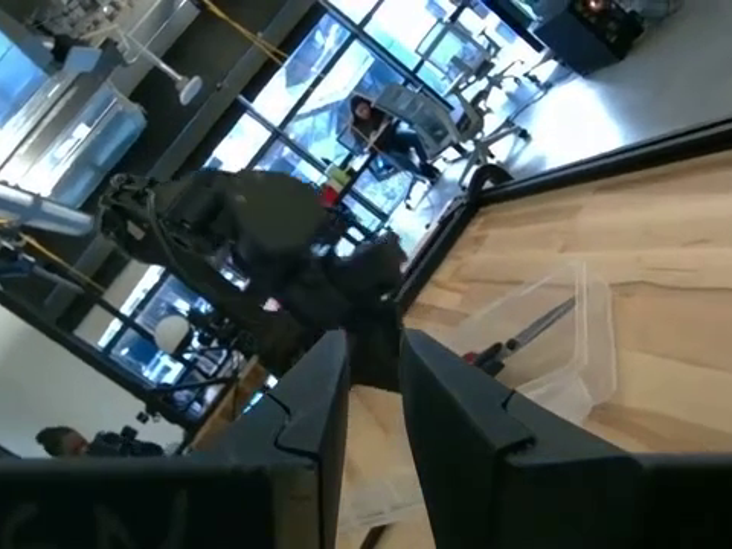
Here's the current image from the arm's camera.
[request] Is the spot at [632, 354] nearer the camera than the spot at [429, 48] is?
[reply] yes
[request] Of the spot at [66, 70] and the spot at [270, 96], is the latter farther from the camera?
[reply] yes
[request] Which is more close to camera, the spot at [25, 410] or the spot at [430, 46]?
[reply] the spot at [25, 410]
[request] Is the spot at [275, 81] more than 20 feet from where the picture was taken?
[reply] no
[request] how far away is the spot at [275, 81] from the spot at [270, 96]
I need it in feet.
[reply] 0.4 feet
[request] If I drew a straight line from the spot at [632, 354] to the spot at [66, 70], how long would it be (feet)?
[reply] 12.2 feet
